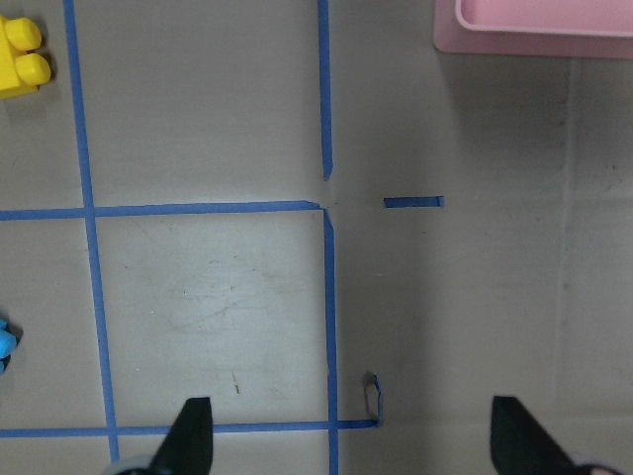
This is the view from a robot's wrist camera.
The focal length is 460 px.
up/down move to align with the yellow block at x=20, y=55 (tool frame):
19.5 cm up
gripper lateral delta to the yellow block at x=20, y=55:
28.7 cm left
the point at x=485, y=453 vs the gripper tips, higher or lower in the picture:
lower
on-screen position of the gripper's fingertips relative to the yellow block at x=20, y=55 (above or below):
below
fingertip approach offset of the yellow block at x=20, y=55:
27.8 cm
